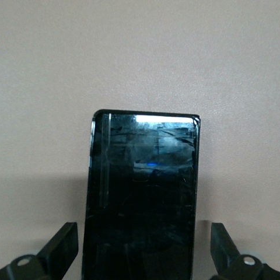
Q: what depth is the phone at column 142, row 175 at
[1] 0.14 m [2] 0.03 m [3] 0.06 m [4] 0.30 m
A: 1
